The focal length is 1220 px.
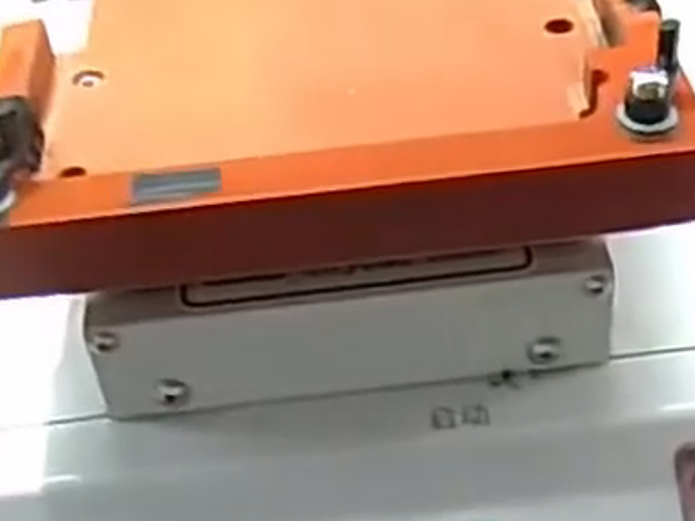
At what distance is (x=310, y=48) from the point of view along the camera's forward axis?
1.034 ft

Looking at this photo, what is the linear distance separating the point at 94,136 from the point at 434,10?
0.096 m

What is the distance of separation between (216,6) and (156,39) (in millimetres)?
21

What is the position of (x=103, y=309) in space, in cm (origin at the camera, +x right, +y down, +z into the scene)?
(-5.5, 1.1, 27.8)

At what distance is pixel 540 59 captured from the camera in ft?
0.981

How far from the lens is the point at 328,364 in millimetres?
291

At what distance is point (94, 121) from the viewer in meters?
0.297

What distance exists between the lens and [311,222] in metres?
0.269

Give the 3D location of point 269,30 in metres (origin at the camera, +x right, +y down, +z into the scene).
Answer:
(-0.020, -0.060, 0.322)

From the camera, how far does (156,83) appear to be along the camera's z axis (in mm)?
307

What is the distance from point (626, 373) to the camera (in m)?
0.292

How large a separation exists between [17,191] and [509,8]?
13.8 centimetres

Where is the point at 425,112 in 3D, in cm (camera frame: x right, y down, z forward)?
(1.8, -3.5, 28.7)

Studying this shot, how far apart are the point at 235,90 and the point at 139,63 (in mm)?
28

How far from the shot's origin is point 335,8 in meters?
0.328

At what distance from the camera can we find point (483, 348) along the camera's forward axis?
0.953ft
